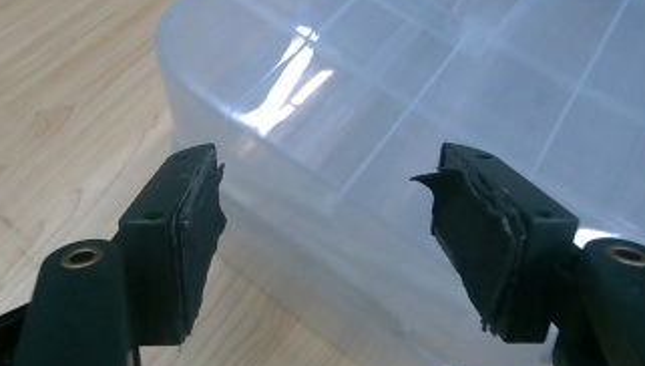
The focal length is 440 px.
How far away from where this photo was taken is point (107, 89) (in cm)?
34.5

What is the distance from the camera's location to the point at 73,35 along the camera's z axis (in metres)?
0.368

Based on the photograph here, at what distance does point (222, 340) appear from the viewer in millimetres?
268

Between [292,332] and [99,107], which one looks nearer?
[292,332]

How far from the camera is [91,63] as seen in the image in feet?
1.167

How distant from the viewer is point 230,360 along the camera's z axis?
0.864 feet

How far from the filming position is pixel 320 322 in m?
0.280

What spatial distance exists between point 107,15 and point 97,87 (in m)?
0.084

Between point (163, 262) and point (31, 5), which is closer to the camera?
point (163, 262)

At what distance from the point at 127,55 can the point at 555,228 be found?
0.373 metres

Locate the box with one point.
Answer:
[433, 63]

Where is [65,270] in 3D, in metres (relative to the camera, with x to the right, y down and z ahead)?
(-0.041, 0.014, 0.067)

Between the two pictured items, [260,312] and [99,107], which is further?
[99,107]

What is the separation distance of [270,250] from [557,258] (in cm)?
23.3

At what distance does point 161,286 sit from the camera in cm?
7.8

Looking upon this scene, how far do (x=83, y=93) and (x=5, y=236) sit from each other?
0.126m

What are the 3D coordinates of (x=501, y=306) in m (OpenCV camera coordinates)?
(0.034, 0.024, 0.086)

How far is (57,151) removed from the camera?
12.39 inches
